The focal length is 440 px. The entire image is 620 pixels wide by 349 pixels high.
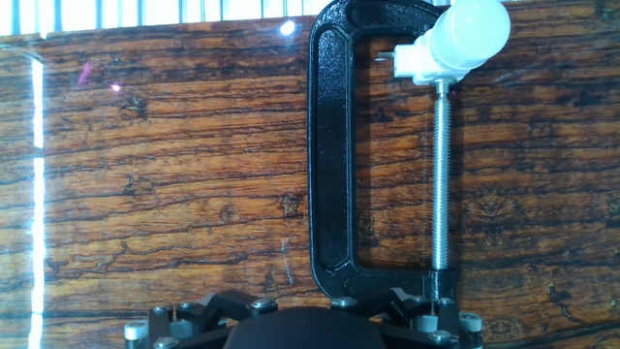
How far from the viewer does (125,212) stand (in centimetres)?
41.7

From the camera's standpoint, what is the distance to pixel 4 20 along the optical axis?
0.415 meters

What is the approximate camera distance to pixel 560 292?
0.427m

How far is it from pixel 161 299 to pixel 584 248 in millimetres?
411

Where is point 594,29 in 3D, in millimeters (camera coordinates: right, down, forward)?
(275, -138, 429)

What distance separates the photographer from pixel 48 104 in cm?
41.6

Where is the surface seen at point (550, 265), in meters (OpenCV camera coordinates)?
(0.230, 0.092, 0.426)

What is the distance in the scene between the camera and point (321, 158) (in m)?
0.413

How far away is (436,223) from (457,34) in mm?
174

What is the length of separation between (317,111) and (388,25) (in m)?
0.104

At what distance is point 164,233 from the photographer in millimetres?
418

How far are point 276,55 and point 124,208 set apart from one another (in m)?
0.206

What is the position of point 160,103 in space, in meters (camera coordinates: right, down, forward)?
(-0.146, -0.064, 0.419)

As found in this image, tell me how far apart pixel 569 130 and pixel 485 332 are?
0.212m

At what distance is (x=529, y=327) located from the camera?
426mm

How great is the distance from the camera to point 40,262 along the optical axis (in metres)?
0.414

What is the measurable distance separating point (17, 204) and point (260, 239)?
0.755 ft

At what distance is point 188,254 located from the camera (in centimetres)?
41.8
